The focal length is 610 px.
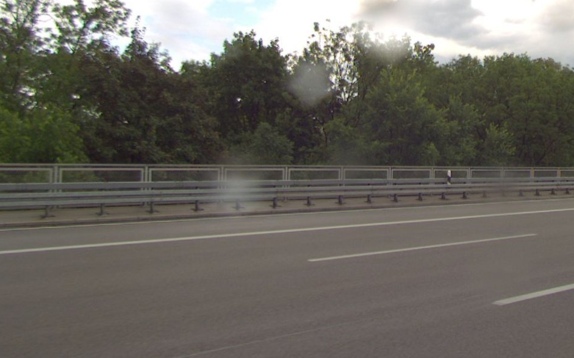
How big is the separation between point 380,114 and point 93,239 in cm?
2262

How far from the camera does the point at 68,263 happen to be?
941cm

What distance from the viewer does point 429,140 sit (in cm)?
2967

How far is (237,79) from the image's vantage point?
156ft

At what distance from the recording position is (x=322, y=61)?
3599 centimetres

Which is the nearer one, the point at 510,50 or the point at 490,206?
the point at 490,206

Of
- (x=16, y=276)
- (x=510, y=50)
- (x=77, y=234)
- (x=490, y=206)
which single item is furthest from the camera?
(x=510, y=50)

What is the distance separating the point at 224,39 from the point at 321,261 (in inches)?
1800

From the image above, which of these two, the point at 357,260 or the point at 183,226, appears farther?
the point at 183,226

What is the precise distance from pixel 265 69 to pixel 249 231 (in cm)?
3466

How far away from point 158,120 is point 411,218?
1316 cm

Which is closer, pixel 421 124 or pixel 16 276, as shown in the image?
pixel 16 276

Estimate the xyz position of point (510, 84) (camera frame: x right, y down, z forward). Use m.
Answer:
(17.95, -7.34, 46.53)

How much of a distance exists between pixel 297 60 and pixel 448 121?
10949mm

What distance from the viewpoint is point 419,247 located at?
10592mm

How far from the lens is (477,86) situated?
44.0 metres

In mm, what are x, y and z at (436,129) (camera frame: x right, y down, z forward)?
(7567, -2390, 29871)

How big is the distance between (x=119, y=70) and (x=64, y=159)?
17.4ft

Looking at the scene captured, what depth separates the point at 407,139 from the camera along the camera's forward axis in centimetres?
3010

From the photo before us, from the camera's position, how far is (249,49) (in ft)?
156

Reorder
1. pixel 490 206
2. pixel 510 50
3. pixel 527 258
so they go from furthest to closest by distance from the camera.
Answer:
pixel 510 50 → pixel 490 206 → pixel 527 258

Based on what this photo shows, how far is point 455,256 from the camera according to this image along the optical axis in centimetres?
951

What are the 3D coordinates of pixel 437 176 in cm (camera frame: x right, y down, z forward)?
(728, -10, 2868)
